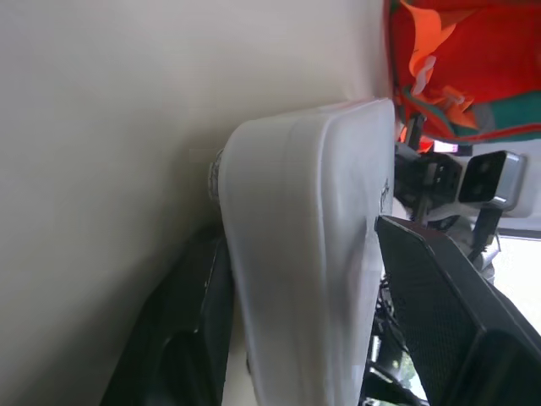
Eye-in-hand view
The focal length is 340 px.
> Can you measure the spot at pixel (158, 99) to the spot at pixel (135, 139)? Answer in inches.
0.4 in
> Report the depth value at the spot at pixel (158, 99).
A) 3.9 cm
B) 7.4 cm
B
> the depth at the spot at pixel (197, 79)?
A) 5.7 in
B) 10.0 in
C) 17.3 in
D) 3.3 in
D
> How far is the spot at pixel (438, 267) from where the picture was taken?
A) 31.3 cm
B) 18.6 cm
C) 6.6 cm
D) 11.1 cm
C
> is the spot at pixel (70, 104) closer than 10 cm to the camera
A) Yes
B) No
A
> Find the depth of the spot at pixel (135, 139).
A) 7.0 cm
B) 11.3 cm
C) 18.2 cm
A
